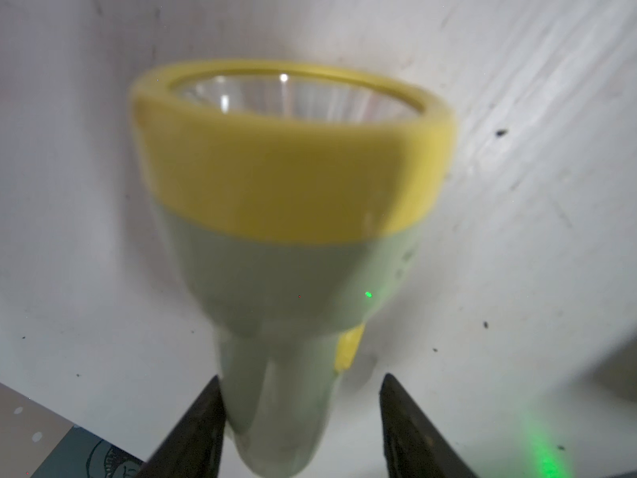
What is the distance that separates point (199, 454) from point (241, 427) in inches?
0.59

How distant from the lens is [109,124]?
0.248 feet

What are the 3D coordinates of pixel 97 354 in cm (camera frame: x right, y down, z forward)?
(-13.7, 6.7, 15.9)

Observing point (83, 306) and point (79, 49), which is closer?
point (79, 49)

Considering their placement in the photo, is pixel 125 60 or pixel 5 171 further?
pixel 5 171

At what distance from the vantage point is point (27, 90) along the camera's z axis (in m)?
0.075

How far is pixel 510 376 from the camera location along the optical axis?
94mm

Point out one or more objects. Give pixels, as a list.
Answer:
- yellow-rimmed flashlight (284, 198)

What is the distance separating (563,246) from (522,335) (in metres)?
0.030

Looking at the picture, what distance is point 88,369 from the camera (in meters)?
0.173

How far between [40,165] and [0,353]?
0.219 m

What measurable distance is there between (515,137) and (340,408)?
12.1cm

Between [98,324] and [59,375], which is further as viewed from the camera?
[59,375]

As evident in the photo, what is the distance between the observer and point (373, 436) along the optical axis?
0.134 meters

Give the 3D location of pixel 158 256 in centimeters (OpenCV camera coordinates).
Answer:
(-6.2, 0.6, 10.0)

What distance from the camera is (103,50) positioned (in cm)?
6.5

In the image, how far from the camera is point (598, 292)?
73mm

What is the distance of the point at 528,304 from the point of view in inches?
3.09
